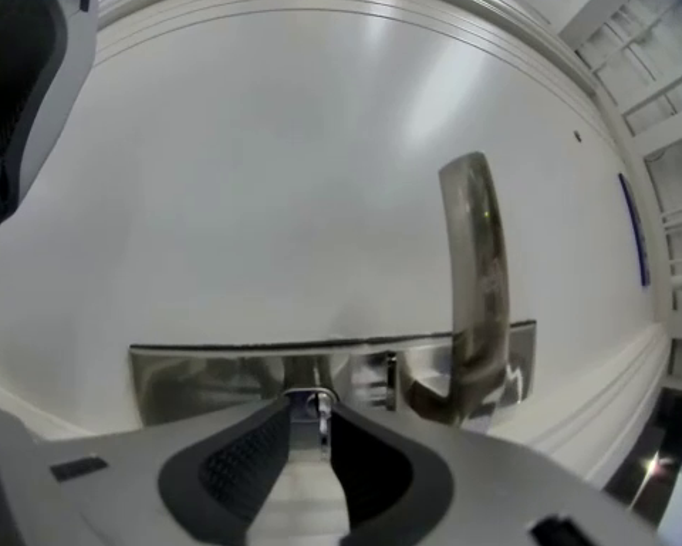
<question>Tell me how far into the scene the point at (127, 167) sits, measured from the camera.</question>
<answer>4.6 inches</answer>
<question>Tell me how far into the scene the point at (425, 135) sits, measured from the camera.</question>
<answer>6.5 inches</answer>
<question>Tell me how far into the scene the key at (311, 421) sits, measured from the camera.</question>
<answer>4.5 inches</answer>
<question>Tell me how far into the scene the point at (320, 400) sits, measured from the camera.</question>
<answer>4.6 inches</answer>
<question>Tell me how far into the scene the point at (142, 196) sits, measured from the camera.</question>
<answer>4.6 inches</answer>
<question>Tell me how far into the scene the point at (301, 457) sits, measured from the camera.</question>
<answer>4.0 inches</answer>
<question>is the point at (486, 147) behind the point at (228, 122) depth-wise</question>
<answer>yes</answer>
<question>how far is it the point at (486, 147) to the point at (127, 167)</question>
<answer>12.7 inches</answer>
